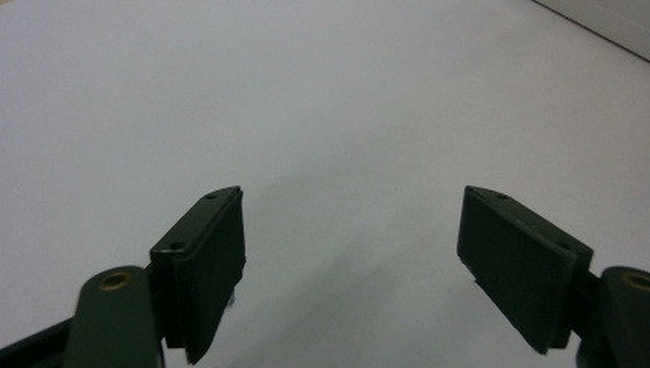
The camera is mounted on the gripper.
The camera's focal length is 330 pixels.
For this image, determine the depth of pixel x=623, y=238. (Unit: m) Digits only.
0.128
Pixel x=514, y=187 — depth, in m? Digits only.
0.145
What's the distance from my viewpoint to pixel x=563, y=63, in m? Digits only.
0.184
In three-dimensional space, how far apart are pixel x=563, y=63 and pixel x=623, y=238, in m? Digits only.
0.106
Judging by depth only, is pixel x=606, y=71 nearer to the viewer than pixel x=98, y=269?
no
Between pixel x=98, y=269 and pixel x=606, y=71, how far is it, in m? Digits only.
0.271
